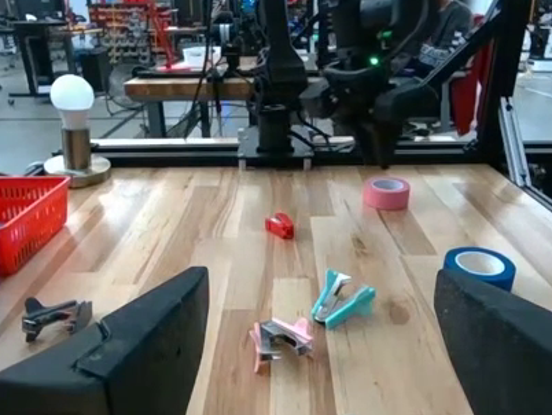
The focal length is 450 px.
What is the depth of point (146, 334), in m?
0.071
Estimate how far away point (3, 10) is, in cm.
414.2
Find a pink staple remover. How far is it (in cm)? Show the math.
Location: (271, 331)
Edge pixels: (256, 347), (309, 335)
Apparent size = sqrt((309 - 256)^2 + (347 - 335)^2) = 54 px
Actual size: about 4.2 cm
Distance = focal length * actual size / apparent size = 450 * 4.2 / 54 = 35.0 cm
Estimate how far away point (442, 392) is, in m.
0.308
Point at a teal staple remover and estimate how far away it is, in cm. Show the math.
Location: (334, 307)
Edge pixels: (320, 295), (368, 313)
Apparent size = sqrt((368 - 320)^2 + (313 - 295)^2) = 51 px
Actual size: about 4.4 cm
Distance = focal length * actual size / apparent size = 450 * 4.4 / 51 = 38.8 cm
